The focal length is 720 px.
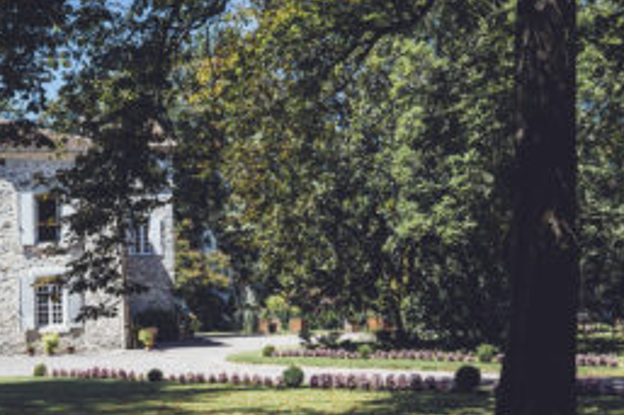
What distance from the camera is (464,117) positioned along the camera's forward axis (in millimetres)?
14481

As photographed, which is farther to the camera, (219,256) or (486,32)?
(219,256)

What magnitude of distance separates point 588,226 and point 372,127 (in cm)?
795

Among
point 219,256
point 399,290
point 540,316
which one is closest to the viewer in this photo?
point 540,316

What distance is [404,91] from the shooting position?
2480 cm

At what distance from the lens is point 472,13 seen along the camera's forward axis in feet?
40.7

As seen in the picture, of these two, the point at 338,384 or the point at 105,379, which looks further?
the point at 105,379

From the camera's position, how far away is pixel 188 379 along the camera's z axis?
57.4 ft

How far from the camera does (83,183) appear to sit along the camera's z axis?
8.63m

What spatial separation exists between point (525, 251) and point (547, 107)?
1670 mm

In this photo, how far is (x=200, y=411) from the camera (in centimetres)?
1239

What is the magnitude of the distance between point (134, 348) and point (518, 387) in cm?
2455

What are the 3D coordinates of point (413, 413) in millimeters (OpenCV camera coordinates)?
(1679, 3417, 11650)

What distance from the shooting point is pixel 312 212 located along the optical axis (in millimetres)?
24940

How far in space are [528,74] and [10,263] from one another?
24636mm

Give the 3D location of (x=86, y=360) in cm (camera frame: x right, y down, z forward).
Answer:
(-810, 554, 2546)

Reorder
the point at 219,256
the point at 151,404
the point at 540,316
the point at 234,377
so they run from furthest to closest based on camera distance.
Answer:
1. the point at 219,256
2. the point at 234,377
3. the point at 151,404
4. the point at 540,316

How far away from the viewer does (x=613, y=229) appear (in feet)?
70.1

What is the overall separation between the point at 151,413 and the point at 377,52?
611 inches

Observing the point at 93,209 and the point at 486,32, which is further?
the point at 486,32

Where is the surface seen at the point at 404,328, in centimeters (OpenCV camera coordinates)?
(332, 442, 2568)

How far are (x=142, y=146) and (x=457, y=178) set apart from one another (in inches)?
596

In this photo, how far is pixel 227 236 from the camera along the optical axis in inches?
1680
